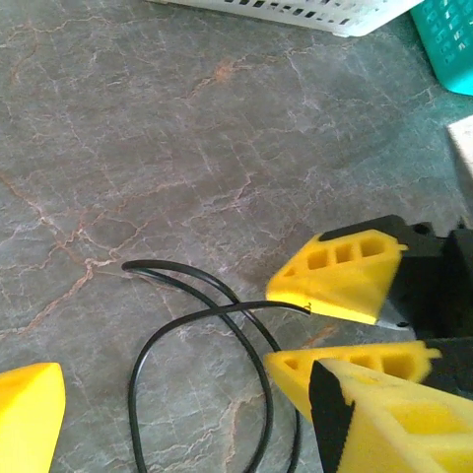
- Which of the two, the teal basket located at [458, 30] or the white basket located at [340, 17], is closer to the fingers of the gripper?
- Closest is the white basket.
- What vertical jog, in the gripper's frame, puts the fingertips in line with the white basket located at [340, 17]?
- You'd move 9.4 cm up.
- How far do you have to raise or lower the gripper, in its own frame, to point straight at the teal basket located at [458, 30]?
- Shift 8.7 cm up.
